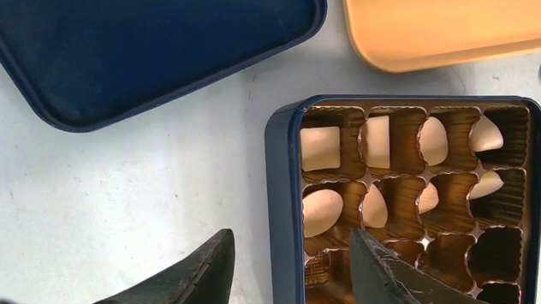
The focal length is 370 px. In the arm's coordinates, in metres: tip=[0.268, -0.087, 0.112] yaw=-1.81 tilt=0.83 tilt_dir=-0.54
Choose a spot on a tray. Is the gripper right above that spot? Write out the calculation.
Tray: pixel (421, 27)
Where the gripper would land: (245, 202)
Gap right in the image ≈ 0.134 m
Gap up in the image ≈ 0.126 m
Image right, in the arm's axes = (cos(yaw), sin(yaw)) = (cos(-1.81), sin(-1.81)) = (-0.237, -0.972)
Image up, in the arm's axes = (-sin(yaw), cos(yaw)) = (0.972, -0.237)
Move = gap right · image right + gap up · image up = 0.134 · (-0.237, -0.972) + 0.126 · (0.972, -0.237) = (0.091, -0.160) m
Goal = tip + move = (0.268, -0.087) + (0.091, -0.160) = (0.359, -0.247) m
Distance to move = √(0.091² + (-0.160)²) = 0.184 m
Lined up (within 0.02 m)? 0.184 ≥ 0.02, so no
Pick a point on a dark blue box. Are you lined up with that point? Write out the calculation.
Dark blue box: pixel (285, 122)
Where the gripper would land: (245, 202)
Gap right in the image ≈ 0.016 m
Gap up in the image ≈ 0.050 m
Image right, in the arm's axes = (cos(yaw), sin(yaw)) = (cos(-1.81), sin(-1.81)) = (-0.237, -0.972)
Image up, in the arm's axes = (-sin(yaw), cos(yaw)) = (0.972, -0.237)
Move = gap right · image right + gap up · image up = 0.016 · (-0.237, -0.972) + 0.050 · (0.972, -0.237) = (0.045, -0.027) m
Goal = tip + move = (0.268, -0.087) + (0.045, -0.027) = (0.313, -0.114) m
Distance to move = √(0.045² + (-0.027)²) = 0.052 m
Lined up (within 0.02 m)? 0.052 ≥ 0.02, so no
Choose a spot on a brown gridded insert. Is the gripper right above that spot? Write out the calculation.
Brown gridded insert: pixel (464, 241)
Where the gripper would land: (245, 202)
Gap right in the image ≈ 0.152 m
Gap up in the image ≈ -0.031 m
Image right, in the arm's axes = (cos(yaw), sin(yaw)) = (cos(-1.81), sin(-1.81)) = (-0.237, -0.972)
Image up, in the arm's axes = (-sin(yaw), cos(yaw)) = (0.972, -0.237)
Move = gap right · image right + gap up · image up = 0.152 · (-0.237, -0.972) + (-0.031) · (0.972, -0.237) = (-0.066, -0.140) m
Goal = tip + move = (0.268, -0.087) + (-0.066, -0.140) = (0.202, -0.227) m
Distance to move = √((-0.066)² + (-0.140)²) = 0.155 m
Lined up (within 0.02 m)? 0.155 ≥ 0.02, so no
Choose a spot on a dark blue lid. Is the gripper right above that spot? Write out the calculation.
Dark blue lid: pixel (106, 50)
Where the gripper would land: (245, 202)
Gap right in the image ≈ -0.079 m
Gap up in the image ≈ 0.093 m
Image right, in the arm's axes = (cos(yaw), sin(yaw)) = (cos(-1.81), sin(-1.81)) = (-0.237, -0.972)
Image up, in the arm's axes = (-sin(yaw), cos(yaw)) = (0.972, -0.237)
Move = gap right · image right + gap up · image up = -0.079 · (-0.237, -0.972) + 0.093 · (0.972, -0.237) = (0.109, 0.055) m
Goal = tip + move = (0.268, -0.087) + (0.109, 0.055) = (0.377, -0.032) m
Distance to move = √(0.109² + 0.055²) = 0.122 m
Lined up (within 0.02 m)? 0.122 ≥ 0.02, so no
